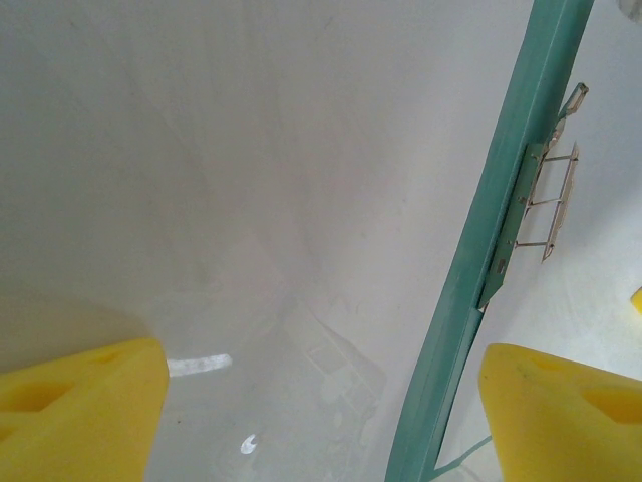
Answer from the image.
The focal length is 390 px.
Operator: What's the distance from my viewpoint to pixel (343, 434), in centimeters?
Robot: Pixel (343, 434) sits about 16.2 cm away.
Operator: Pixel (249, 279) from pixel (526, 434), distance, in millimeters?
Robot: Looks like 73 mm.
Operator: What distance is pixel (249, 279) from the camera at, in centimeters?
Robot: 10.8 cm, roughly.
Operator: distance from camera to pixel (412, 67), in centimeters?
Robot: Maybe 13.5 cm.
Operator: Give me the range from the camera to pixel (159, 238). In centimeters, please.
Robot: The depth is 8.8 cm.
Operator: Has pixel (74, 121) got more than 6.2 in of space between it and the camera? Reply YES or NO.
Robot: NO
